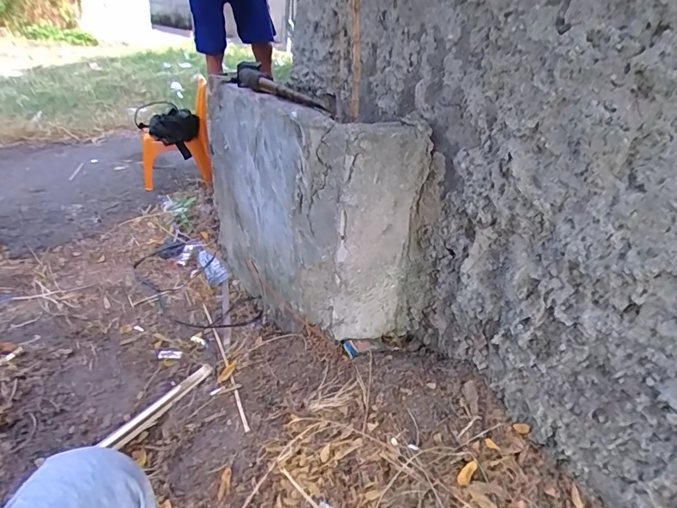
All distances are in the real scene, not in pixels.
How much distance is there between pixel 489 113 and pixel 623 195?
28.9 cm

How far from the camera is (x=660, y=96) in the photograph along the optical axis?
0.612m

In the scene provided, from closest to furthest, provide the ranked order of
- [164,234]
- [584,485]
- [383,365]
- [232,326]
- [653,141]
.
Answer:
[653,141]
[584,485]
[383,365]
[232,326]
[164,234]

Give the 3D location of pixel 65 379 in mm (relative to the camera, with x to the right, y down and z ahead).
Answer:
(-667, 306, 1075)

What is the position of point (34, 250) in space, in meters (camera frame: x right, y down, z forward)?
(-1.017, -0.010, 1.475)

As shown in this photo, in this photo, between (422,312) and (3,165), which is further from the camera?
(3,165)

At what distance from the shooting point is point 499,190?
0.841 metres

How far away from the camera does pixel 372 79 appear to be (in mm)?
1088

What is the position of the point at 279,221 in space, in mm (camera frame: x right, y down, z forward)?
(-147, -80, 1088)

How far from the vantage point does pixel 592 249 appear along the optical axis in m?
0.728

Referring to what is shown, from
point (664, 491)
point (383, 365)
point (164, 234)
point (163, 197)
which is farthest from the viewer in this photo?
point (163, 197)

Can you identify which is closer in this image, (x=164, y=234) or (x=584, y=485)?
(x=584, y=485)

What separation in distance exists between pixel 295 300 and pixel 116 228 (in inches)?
34.66

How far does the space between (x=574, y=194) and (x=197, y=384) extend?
2.916 feet

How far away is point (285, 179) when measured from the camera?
1004 millimetres

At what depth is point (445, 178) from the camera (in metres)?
0.959

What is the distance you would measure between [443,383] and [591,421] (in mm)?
291

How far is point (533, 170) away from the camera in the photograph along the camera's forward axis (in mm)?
785

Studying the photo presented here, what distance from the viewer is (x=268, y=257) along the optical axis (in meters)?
1.199

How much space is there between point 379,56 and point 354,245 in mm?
466

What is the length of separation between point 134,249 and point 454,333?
111.8 centimetres

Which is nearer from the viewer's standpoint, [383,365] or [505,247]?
[505,247]

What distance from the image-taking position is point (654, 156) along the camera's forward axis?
635mm
